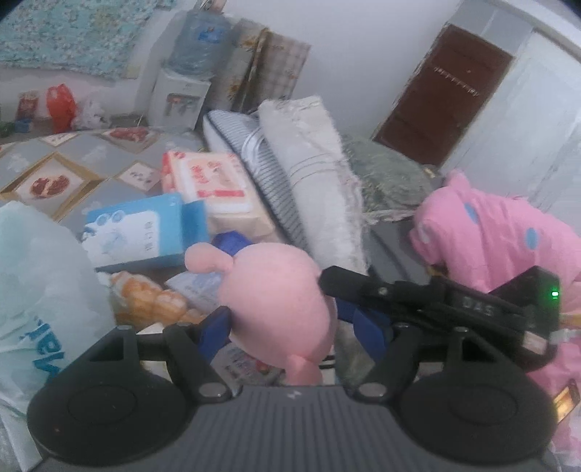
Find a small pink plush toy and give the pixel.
279,305
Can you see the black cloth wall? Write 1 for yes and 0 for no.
0
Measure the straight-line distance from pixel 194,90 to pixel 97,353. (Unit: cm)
157 cm
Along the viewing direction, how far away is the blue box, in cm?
22 cm
